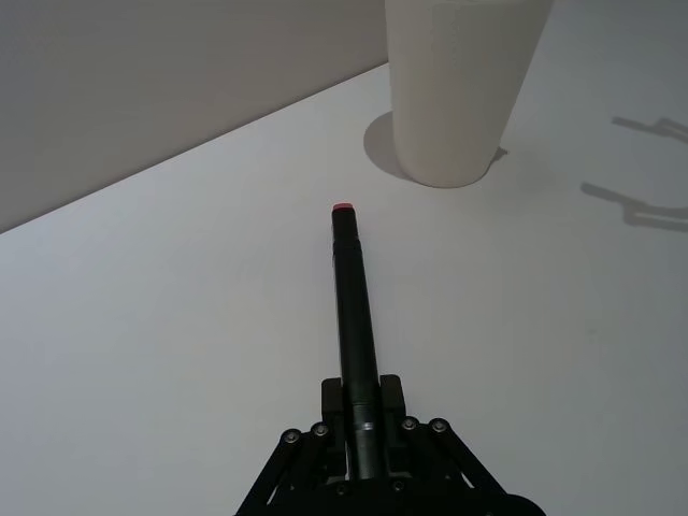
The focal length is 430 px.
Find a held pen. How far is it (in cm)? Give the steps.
Position in the image: (353, 306)
Edges: (339, 343), (373, 340)
Size in pixels = √((373 − 339)² + (343 − 340)²) = 34 px
Real size ≈ 1.4 cm
Distance = focal length × real size / size in pixels = 430 × 1.4 / 34 = 17.7 cm
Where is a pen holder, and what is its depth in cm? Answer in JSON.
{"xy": [463, 85], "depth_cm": 20.5}
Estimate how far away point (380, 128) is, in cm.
31.6
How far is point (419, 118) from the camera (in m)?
0.234
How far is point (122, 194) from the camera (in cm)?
27.1
